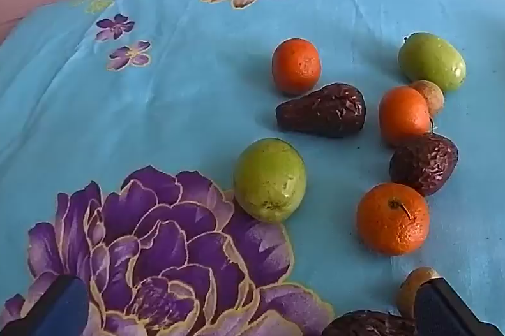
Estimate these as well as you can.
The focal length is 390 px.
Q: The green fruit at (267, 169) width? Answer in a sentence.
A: Width-wise, the green fruit at (267, 169) comes in at 3.6 cm.
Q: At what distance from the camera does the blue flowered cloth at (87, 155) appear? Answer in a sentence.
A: The blue flowered cloth at (87, 155) has a depth from the camera of 25.2 cm.
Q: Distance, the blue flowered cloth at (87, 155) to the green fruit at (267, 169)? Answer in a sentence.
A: The actual distance between the blue flowered cloth at (87, 155) and the green fruit at (267, 169) is close to 13.4 cm.
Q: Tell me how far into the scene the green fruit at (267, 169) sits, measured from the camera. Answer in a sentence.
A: The range from the camera to the green fruit at (267, 169) is 19.2 cm.
